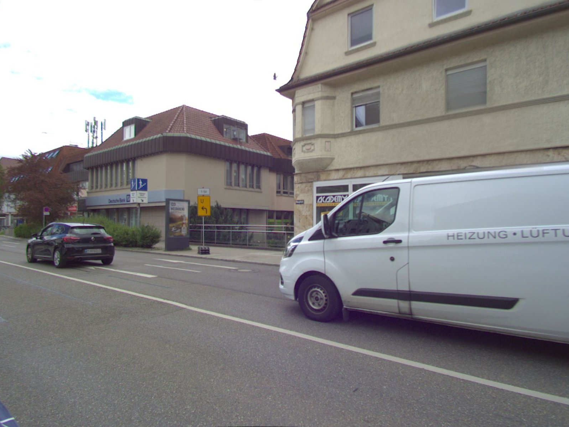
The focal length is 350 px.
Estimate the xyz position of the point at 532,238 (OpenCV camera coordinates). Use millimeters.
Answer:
(2351, 232, 3564)

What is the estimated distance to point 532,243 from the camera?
3.57 m

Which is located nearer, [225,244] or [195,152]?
[225,244]

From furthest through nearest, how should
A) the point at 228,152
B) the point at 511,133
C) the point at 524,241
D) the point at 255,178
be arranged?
the point at 255,178 → the point at 228,152 → the point at 511,133 → the point at 524,241

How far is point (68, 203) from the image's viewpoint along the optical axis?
33.6 m

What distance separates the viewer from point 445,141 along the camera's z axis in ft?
39.5

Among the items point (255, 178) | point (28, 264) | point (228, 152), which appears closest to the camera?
point (28, 264)

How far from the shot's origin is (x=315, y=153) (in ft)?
48.0

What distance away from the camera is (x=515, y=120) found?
10913 millimetres

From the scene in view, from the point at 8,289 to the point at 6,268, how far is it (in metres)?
4.50

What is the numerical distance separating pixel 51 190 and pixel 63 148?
1104 inches

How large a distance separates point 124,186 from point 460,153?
90.9 ft

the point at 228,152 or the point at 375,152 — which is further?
the point at 228,152

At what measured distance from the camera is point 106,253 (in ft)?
34.0

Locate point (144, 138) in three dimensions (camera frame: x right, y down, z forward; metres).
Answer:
(-12.08, -6.26, 29.72)

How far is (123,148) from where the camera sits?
99.3 feet

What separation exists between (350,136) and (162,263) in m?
8.68

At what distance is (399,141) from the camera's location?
13.0 metres

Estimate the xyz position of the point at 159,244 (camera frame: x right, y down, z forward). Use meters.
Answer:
(-6.83, 1.65, 18.85)

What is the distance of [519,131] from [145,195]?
18477mm

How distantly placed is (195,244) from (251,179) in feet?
40.4

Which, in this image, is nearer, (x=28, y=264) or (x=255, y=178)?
(x=28, y=264)

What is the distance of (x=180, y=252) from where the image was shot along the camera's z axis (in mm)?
17693
